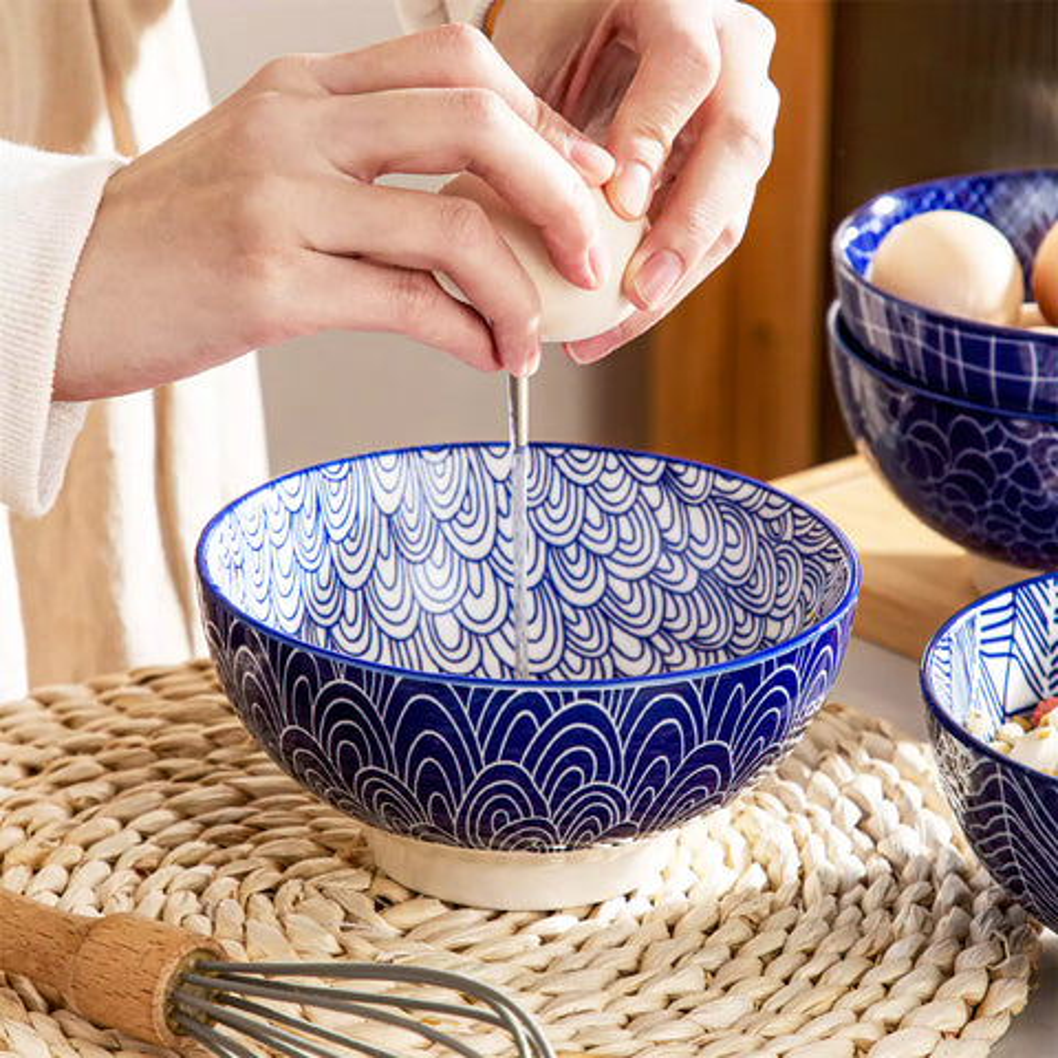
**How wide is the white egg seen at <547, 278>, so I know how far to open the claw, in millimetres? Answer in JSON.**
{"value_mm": 36}

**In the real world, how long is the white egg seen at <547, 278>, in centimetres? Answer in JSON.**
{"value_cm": 5.4}

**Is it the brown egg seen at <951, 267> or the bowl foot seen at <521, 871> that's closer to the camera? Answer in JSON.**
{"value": "bowl foot"}

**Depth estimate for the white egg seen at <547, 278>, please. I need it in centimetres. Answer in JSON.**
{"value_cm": 58.9}

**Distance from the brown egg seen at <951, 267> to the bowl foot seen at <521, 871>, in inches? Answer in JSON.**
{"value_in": 10.0}

